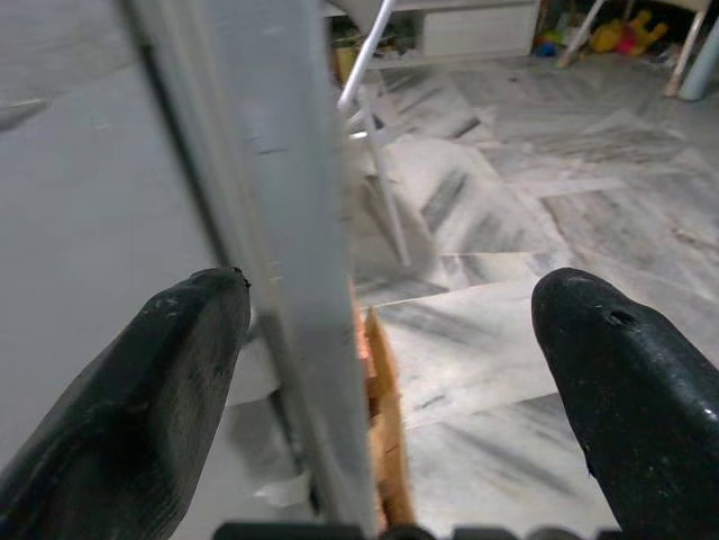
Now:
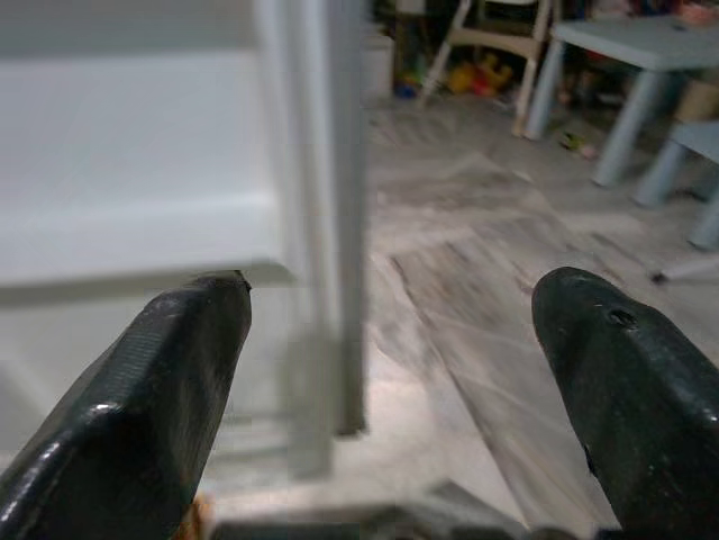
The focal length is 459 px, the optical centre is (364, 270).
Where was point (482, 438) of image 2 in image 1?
hidden
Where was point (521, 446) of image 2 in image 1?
hidden
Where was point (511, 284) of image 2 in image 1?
[665, 231]
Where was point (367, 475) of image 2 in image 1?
[529, 371]
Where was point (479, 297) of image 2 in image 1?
[631, 240]
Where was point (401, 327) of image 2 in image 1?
[554, 258]
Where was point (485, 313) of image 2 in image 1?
[638, 254]
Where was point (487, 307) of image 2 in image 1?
[639, 249]
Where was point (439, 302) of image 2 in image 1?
[591, 240]
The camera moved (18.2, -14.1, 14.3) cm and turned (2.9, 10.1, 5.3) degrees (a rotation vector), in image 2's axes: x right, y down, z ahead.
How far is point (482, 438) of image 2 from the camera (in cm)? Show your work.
In image 1: hidden, so can't triangulate
Estimated depth ≈ 88.4 cm
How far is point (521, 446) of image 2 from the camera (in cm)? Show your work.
In image 1: hidden, so can't triangulate
Estimated depth ≈ 87.6 cm
